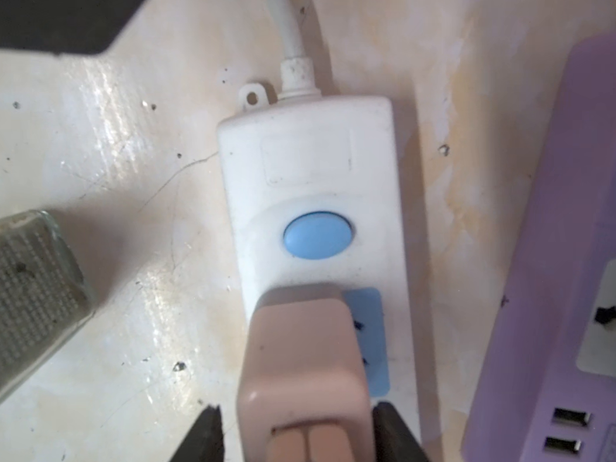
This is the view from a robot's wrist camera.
In the camera frame, which vertical direction should the end effector take to move away from the round blue button @ <320, 234>: up or down?
Answer:
Down
How must the round blue button @ <320, 234> translate in the camera frame (left/right, up/down, forward/back) to arrive where the white power strip @ <308, 156> is? Answer in cm.
Answer:
0.3 cm to the left; 2.1 cm up; 0.1 cm back
On screen, must the white power strip @ <308, 156> move down or up to reach the purple power strip @ <585, 226>?
Answer:
Down
